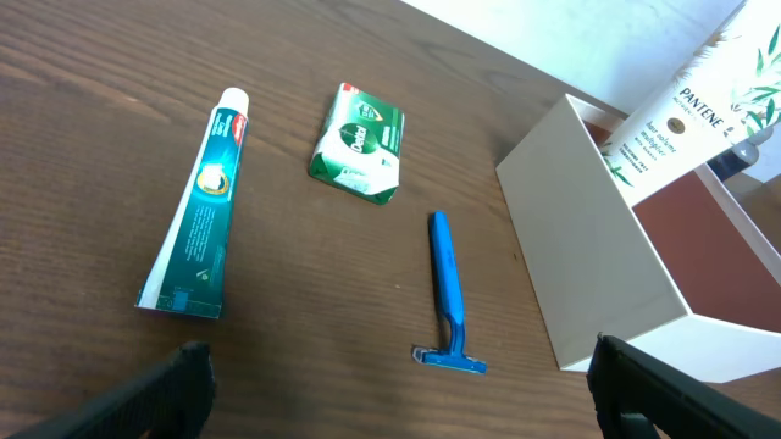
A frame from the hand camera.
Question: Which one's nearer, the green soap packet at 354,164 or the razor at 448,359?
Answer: The razor is closer to the camera.

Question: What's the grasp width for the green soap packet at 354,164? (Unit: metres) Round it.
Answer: About 0.05 m, judging by the image.

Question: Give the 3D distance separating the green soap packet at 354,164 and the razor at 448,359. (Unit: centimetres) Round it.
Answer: I'd say 13 cm.

